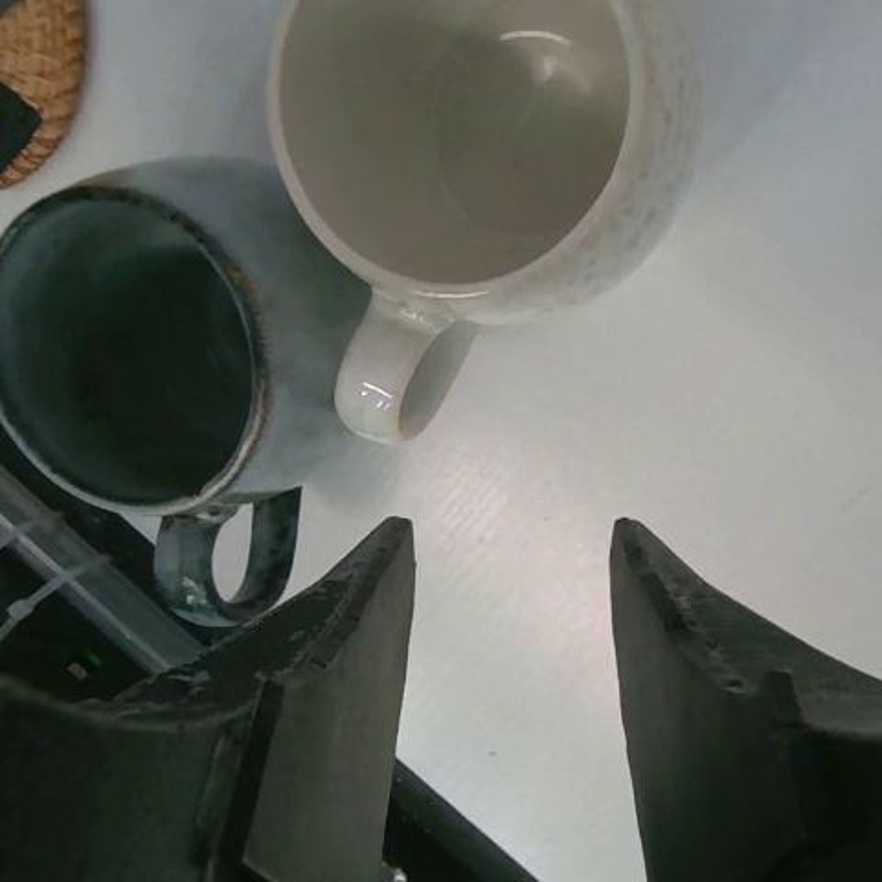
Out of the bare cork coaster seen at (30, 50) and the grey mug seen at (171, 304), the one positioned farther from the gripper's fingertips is the bare cork coaster.
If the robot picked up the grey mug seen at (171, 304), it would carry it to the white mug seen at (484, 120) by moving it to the right in the frame.
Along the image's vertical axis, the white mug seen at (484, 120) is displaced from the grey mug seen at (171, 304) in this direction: up.
